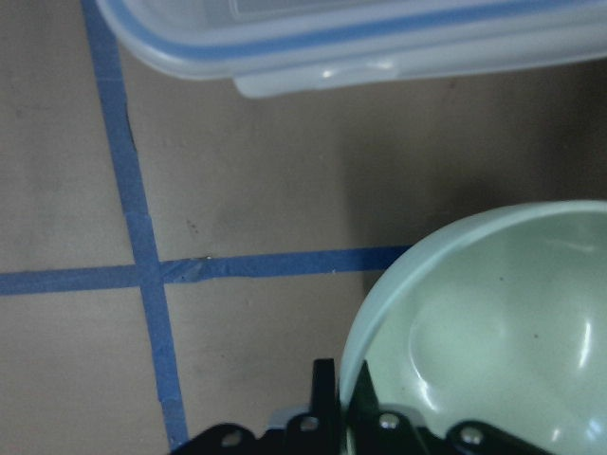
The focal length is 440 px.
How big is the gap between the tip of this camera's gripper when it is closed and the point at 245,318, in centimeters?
5.2

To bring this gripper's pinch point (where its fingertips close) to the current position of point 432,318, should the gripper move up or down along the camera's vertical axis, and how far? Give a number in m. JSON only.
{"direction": "up", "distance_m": 0.020}

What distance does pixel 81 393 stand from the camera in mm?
202

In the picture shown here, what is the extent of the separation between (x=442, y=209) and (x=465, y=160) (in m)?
0.021

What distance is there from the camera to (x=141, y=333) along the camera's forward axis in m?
0.192

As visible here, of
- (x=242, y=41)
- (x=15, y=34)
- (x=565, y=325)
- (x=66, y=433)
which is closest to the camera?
(x=242, y=41)

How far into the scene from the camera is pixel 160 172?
17.1 centimetres

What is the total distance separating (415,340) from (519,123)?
9.6cm

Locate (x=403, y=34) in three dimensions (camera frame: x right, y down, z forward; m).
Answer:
(0.019, -0.038, 0.086)

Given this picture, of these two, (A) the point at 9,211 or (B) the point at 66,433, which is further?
(B) the point at 66,433

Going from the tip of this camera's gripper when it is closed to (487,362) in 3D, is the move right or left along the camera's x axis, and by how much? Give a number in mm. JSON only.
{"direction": "right", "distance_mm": 66}

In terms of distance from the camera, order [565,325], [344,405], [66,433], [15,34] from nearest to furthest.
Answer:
[344,405] < [15,34] < [565,325] < [66,433]

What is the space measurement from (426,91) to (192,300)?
126 mm

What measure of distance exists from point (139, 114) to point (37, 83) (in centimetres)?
3.8

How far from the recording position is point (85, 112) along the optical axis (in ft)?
0.538

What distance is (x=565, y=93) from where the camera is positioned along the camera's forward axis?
0.534ft

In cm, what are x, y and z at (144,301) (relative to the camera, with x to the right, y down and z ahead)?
(-6.8, 3.2, 18.8)

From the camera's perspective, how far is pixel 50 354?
0.195 m

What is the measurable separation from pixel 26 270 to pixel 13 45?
88 mm

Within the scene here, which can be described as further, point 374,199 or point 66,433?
point 66,433

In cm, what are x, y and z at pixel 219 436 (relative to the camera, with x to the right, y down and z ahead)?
(-2.1, 5.0, 10.5)

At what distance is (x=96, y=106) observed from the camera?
16.3 centimetres

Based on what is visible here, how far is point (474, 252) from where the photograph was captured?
0.570 feet

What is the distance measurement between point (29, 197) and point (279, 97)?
106 millimetres

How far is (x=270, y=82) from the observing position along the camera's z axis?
0.095 metres

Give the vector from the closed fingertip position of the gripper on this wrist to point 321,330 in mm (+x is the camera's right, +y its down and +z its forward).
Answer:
(-5, -13, 32)

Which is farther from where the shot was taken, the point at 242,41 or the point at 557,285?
the point at 557,285
